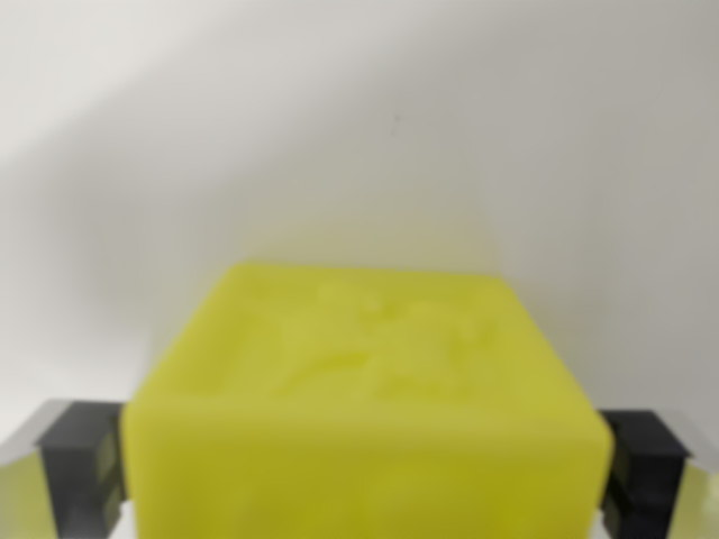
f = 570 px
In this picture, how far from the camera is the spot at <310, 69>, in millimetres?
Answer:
around 99 millimetres
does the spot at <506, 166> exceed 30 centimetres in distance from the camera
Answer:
no
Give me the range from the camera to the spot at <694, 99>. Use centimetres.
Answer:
around 10.2 centimetres
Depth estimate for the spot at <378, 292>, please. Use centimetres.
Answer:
around 9.7 centimetres
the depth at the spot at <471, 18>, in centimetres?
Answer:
around 9.7 centimetres
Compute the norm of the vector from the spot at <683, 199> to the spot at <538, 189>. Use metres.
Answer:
around 0.027 metres
